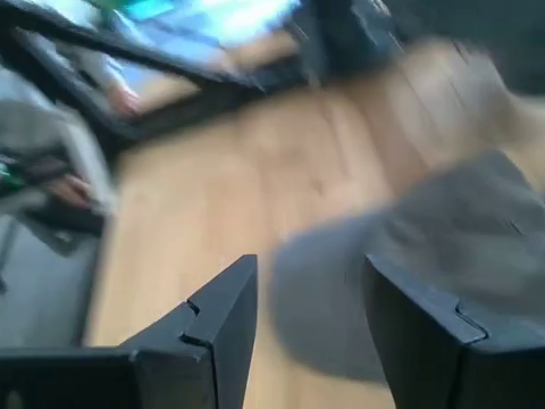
Q: Looking down the gripper's axis, how far ahead of the tips is the grey cloth at 469,232, in centimeters? Number only.
A: 13.8
Q: How far left/right must the TCP travel to sit in line with the grey cloth at 469,232, in centimeters? Number only. Use signs: + is left.
A: -12.3
